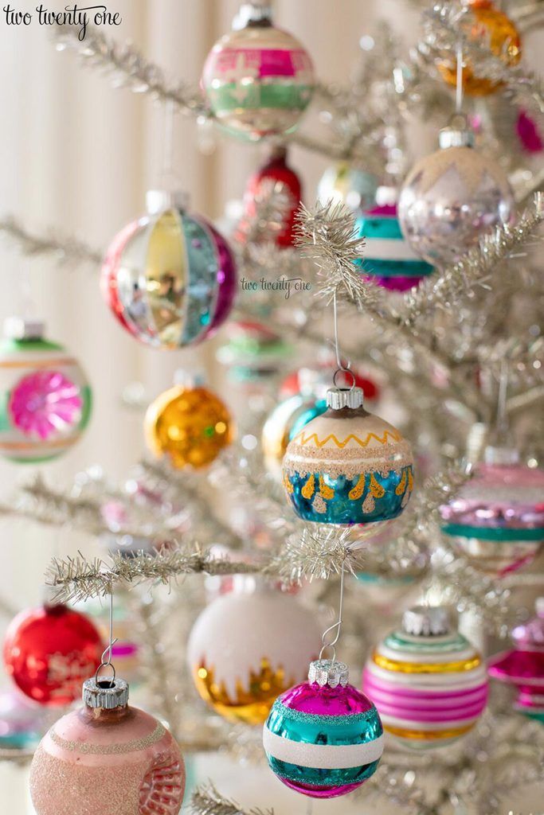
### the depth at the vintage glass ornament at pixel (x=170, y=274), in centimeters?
Approximately 79.6 centimeters

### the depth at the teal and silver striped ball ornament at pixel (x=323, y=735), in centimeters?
Approximately 67.8 centimeters

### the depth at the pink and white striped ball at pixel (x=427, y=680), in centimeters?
Approximately 78.1 centimeters

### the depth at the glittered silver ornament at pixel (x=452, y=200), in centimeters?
Approximately 75.0 centimeters

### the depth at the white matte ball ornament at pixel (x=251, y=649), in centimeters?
Approximately 79.6 centimeters

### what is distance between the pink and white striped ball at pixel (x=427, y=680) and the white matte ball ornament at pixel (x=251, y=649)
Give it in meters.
Approximately 0.086 meters

